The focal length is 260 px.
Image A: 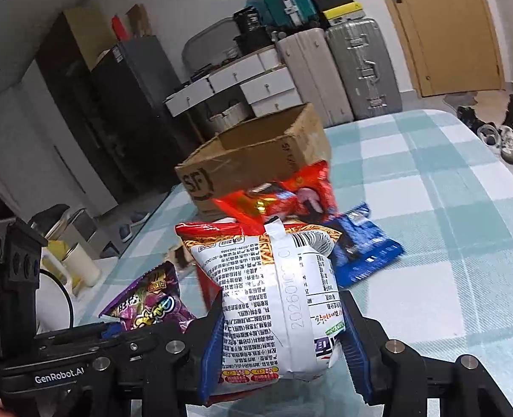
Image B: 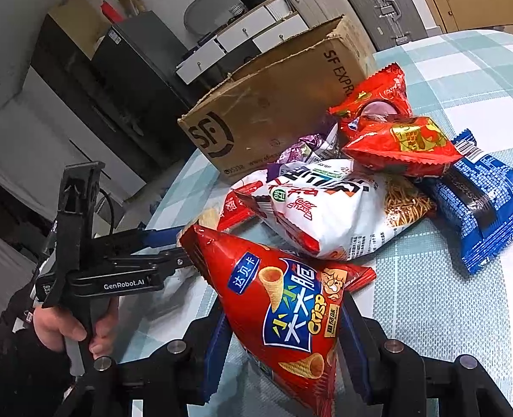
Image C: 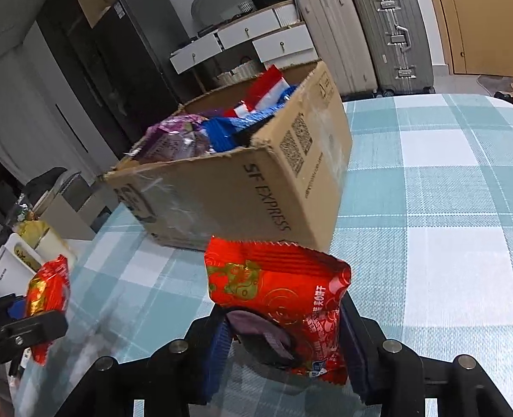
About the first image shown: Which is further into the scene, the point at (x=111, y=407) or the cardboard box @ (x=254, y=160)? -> cardboard box @ (x=254, y=160)
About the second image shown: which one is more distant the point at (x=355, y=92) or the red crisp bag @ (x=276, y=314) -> point at (x=355, y=92)
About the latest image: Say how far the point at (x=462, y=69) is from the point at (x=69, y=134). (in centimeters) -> 450.4
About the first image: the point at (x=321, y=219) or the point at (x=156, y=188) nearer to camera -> point at (x=321, y=219)
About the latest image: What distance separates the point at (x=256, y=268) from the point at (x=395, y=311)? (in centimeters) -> 11.4
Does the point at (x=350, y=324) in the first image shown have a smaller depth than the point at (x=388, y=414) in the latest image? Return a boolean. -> false
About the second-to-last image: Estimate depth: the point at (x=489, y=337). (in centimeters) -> 7.6
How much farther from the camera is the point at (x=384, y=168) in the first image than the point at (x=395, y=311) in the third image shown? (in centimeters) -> 23.2
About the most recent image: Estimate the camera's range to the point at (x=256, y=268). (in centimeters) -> 9.8
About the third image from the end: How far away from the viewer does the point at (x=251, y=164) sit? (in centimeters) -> 35.5
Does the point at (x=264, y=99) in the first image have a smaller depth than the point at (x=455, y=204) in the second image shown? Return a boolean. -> false
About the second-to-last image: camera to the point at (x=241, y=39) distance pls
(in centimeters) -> 163.0
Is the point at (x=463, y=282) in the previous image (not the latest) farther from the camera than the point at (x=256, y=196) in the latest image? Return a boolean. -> false
